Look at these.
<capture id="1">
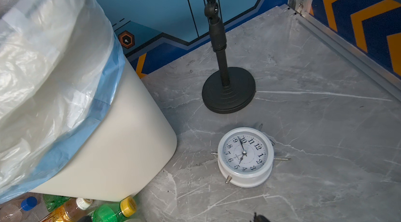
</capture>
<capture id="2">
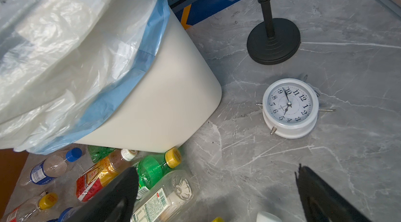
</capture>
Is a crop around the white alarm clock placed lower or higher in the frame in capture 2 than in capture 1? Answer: Higher
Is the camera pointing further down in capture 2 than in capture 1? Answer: Yes
